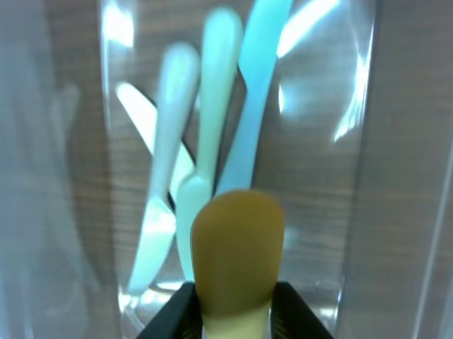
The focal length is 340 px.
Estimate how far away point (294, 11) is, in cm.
19.2
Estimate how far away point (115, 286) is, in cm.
25.0
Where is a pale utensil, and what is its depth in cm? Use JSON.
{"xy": [179, 73], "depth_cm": 20.0}
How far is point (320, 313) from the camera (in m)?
0.241
